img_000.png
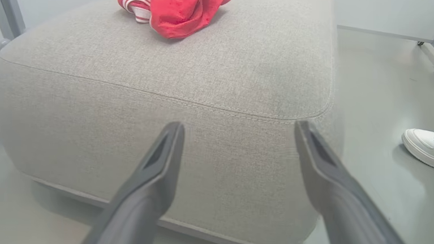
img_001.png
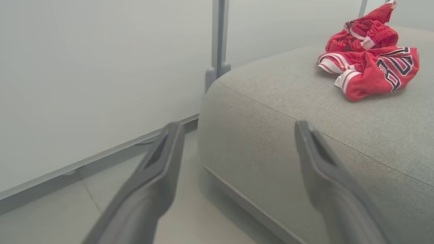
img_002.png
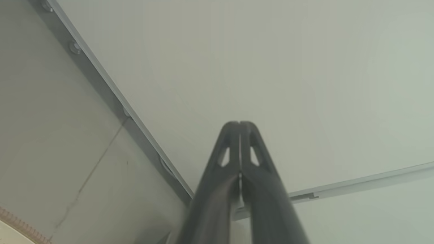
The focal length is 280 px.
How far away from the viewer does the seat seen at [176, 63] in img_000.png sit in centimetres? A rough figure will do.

35 cm from the camera.

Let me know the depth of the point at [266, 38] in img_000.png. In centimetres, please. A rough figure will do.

The depth is 39 cm.

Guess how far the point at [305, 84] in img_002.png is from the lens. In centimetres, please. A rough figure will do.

That's 65 cm.

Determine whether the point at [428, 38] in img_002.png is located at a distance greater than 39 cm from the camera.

Yes.

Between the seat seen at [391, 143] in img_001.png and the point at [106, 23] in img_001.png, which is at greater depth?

The point at [106, 23] in img_001.png sits farther back.

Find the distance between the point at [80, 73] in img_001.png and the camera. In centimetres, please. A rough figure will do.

Looks like 62 cm.

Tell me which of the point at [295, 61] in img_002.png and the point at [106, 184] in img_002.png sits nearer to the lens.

It looks like the point at [295, 61] in img_002.png is nearer.

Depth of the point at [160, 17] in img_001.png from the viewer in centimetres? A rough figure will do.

It's roughly 68 cm from the lens.

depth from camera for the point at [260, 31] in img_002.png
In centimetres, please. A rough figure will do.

Looks like 57 cm.

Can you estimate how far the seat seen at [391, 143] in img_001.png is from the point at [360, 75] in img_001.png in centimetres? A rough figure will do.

Straight line: 13 cm.

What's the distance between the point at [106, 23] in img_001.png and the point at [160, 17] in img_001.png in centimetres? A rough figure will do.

~13 cm

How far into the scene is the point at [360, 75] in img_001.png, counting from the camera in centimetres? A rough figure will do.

Looks like 44 cm.

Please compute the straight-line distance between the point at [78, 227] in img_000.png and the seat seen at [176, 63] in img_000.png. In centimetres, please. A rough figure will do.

Estimated: 38 cm.

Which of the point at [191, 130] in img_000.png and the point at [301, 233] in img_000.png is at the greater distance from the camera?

Farther: the point at [301, 233] in img_000.png

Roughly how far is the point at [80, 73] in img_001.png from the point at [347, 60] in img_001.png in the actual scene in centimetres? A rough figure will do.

Close to 56 cm.

